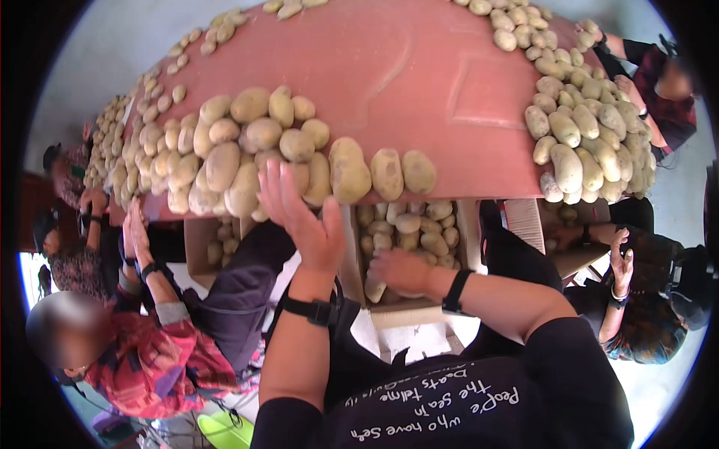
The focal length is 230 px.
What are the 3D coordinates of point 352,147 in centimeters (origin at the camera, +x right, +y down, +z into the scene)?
(-3.2, -11.7, 36.3)

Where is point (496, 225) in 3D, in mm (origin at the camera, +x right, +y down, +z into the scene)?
(441, 22, 730)

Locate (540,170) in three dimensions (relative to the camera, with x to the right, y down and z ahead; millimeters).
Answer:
(345, -100, 370)

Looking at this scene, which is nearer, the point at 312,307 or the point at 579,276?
the point at 312,307

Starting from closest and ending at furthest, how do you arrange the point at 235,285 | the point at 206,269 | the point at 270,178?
the point at 270,178 < the point at 235,285 < the point at 206,269

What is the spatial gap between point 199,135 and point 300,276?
306 mm

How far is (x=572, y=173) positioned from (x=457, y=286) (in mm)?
299

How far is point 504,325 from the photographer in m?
0.28

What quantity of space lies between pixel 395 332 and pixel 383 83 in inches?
30.94

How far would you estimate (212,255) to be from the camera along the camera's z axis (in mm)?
687

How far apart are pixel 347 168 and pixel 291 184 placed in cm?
12.4

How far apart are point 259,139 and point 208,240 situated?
610mm

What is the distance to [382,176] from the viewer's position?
0.36 meters

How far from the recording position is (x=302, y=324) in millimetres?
283

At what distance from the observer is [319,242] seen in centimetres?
27.9

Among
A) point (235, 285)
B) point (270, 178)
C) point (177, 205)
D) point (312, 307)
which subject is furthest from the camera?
point (235, 285)

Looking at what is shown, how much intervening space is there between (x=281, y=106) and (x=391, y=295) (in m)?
0.48

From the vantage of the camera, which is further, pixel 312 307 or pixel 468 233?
pixel 468 233

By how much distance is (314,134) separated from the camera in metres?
0.36

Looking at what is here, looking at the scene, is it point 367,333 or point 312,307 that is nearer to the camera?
point 312,307

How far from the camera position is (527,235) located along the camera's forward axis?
55.9cm

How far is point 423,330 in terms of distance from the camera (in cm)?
76.6

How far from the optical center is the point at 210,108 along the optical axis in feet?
0.89
